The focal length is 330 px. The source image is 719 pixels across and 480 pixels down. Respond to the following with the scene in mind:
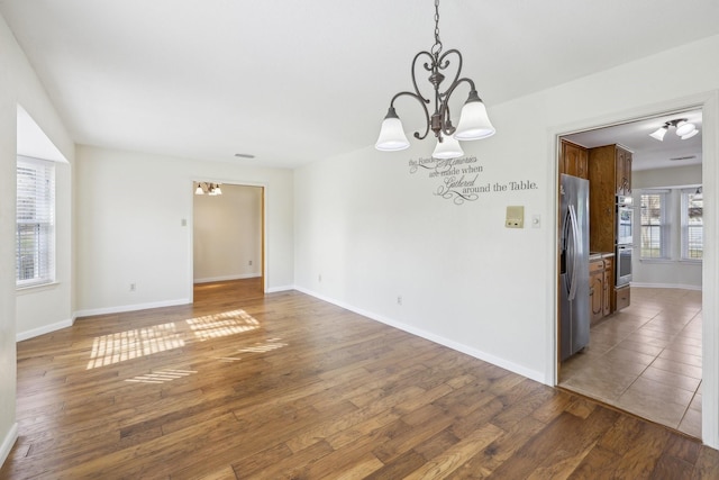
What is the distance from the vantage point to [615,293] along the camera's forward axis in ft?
16.0

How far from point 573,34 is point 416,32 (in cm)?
96

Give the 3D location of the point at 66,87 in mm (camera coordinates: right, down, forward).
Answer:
(-2491, -1301, 2775)

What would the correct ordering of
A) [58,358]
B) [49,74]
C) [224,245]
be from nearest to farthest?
1. [49,74]
2. [58,358]
3. [224,245]

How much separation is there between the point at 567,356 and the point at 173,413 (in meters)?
3.52

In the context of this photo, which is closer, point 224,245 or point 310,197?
point 310,197

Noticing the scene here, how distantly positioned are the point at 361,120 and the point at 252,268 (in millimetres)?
6038

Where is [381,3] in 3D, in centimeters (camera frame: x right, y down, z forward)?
(12, -125, 173)

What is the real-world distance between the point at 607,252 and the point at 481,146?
3.01 meters

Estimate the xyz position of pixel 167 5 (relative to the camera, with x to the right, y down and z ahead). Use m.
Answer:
(-1.02, -1.25, 1.73)

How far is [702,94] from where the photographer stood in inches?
79.7

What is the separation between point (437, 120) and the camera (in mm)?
1643

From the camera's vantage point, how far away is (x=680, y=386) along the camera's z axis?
275 centimetres

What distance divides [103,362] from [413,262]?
136 inches

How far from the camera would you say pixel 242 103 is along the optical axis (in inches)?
123

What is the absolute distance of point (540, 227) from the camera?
282 cm

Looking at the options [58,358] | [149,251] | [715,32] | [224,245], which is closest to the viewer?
[715,32]

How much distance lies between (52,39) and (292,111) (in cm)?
180

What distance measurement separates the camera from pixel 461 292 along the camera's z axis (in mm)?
3523

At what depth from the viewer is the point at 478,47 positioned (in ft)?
7.05

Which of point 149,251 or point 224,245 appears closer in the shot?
point 149,251

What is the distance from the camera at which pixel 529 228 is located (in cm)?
291

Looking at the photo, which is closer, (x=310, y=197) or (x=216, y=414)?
(x=216, y=414)
